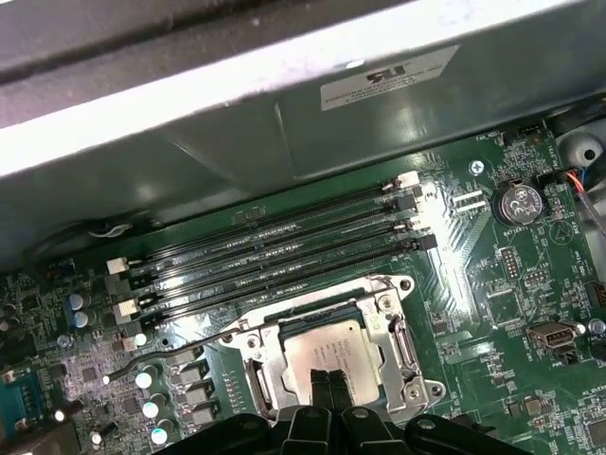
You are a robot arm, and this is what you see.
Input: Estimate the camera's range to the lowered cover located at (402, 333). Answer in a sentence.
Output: The camera is 184 mm from the lowered cover located at (402, 333).
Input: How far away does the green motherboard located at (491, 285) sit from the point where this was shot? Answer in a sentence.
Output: It's about 190 mm away.
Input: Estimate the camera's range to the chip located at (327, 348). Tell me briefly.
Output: Somewhere near 182 mm.
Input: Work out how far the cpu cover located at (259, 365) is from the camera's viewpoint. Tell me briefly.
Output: Roughly 189 mm.
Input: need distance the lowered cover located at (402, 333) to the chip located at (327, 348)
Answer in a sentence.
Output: They're about 38 mm apart.
